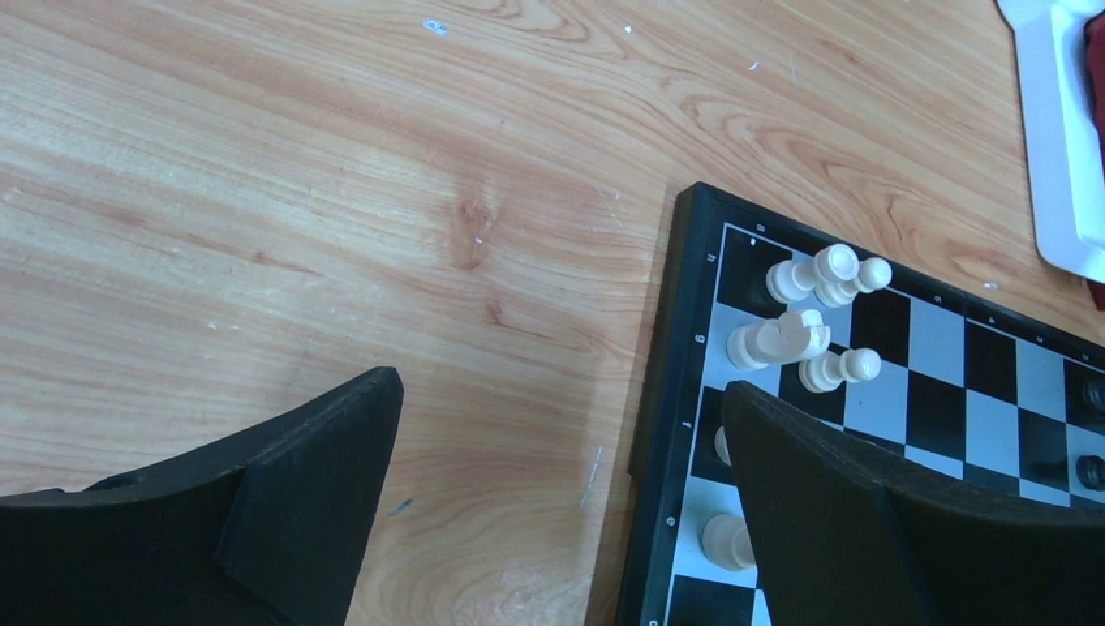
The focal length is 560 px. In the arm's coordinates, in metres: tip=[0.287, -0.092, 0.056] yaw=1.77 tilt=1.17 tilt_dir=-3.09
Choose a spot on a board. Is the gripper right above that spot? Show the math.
Board: at (972, 404)
Spot straight below the gripper: (515, 407)
Offset right in the image ≈ 0.197 m
Offset up in the image ≈ 0.009 m
Image right, in the arm's axes = (cos(yaw), sin(yaw)) = (cos(1.77), sin(1.77)) = (-0.198, 0.980)
Image up, in the arm's axes = (-sin(yaw), cos(yaw)) = (-0.980, -0.198)
Move = offset right × image right + offset up × image up = 0.197 × (-0.198, 0.980) + 0.009 × (-0.980, -0.198) = (-0.048, 0.191) m
Goal = tip + move = (0.287, -0.092) + (-0.048, 0.191) = (0.239, 0.099) m
Distance to move = √((-0.048)² + 0.191²) = 0.197 m
Lined up (within 0.02 m)? 0.197 ≥ 0.02, so no
